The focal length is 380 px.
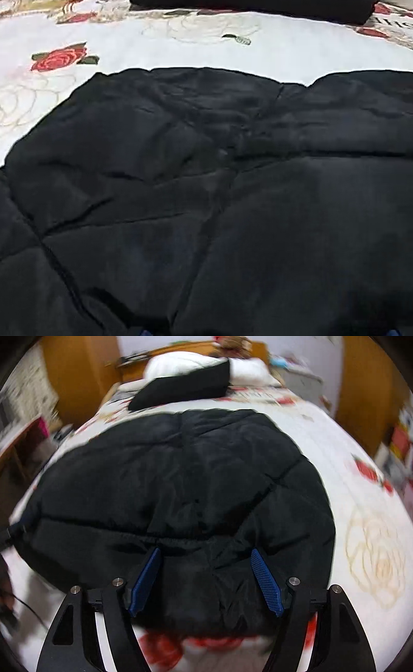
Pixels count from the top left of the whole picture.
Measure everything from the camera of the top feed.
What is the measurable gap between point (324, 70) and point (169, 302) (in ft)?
1.476

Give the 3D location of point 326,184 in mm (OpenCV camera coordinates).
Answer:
(44, 6, 135)

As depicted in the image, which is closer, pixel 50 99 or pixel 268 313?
pixel 268 313

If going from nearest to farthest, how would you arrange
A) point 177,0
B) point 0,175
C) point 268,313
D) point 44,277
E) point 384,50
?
point 268,313 < point 44,277 < point 0,175 < point 384,50 < point 177,0

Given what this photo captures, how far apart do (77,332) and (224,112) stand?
0.412 ft

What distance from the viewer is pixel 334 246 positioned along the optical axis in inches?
4.61

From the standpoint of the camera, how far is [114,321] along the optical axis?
0.376ft

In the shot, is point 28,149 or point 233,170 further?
point 28,149

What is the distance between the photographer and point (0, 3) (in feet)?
2.890

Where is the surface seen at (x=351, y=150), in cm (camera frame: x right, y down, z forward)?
(6.0, -0.9, 15.0)

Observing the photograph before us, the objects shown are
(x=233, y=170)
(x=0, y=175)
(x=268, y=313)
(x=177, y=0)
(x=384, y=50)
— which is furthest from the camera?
(x=177, y=0)

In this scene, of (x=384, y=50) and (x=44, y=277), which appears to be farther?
(x=384, y=50)

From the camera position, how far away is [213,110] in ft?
0.630

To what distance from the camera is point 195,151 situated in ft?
0.550

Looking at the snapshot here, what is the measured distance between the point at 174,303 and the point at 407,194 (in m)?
0.094

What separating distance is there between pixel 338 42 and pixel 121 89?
50.2 centimetres

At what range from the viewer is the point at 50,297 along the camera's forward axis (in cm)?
12.1

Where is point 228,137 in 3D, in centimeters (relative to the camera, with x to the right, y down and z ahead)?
(1.0, -1.4, 17.3)

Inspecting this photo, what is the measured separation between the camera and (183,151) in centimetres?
16.8

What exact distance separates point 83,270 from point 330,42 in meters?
0.586

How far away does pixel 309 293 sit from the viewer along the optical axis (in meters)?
0.108

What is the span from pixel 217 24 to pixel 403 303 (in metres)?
0.597

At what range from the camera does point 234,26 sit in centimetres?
61.5
